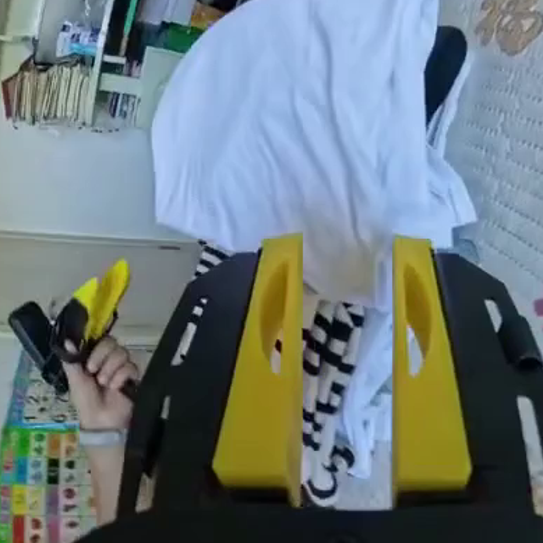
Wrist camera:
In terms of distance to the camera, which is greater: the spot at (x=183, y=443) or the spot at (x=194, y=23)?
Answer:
The spot at (x=194, y=23), by depth.
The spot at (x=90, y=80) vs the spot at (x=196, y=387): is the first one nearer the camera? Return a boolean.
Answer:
false
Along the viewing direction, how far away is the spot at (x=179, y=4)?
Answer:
1.80 m from the camera.
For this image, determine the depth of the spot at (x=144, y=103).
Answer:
I'd estimate 1.82 m.
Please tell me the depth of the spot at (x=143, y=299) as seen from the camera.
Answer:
2.47 m from the camera.
